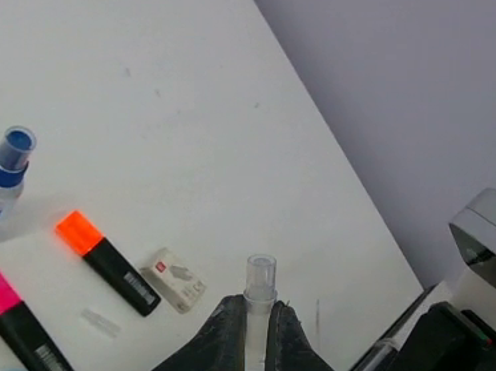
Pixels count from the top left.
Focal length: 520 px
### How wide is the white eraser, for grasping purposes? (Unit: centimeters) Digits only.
3.3

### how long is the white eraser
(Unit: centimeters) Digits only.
5.7

